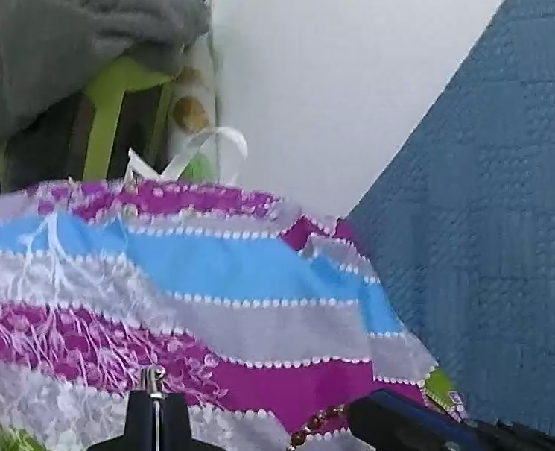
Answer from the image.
1. the spot at (506, 361) further than 91 centimetres from cam
Write 1 for yes and 0 for no.
0
2. Where along the depth axis is the spot at (172, 14), counting from the camera? A rough figure will do.
~61 centimetres
3. Depth ordering question: the spot at (147, 341) in front of the spot at (479, 6) relative to the camera? Write 1 for yes and 0 for no.
1
4. Which is further off, the spot at (239, 231) or the spot at (147, 37)?
The spot at (147, 37)
